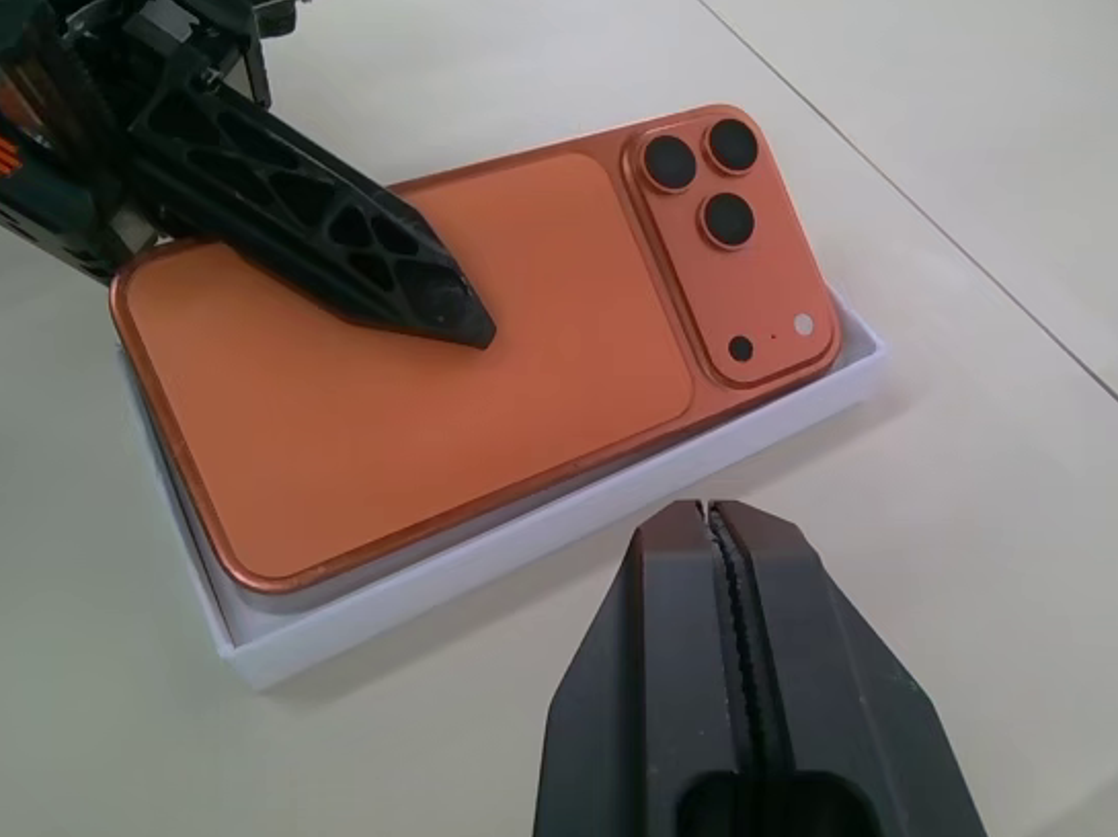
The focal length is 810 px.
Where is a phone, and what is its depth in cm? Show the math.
Location: (639, 263)
Edges: (164, 445), (787, 196)
Size in the image = sqrt((787 - 164)^2 + (445 - 196)^2) = 671 px
True size ≈ 15.9 cm
Distance = focal length * true size / size in the image = 810 * 15.9 / 671 = 19.2 cm
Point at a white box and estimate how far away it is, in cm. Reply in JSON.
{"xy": [269, 639], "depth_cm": 16.3}
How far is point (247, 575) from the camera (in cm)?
15.6
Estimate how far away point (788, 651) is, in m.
0.07
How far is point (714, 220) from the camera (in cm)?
20.4
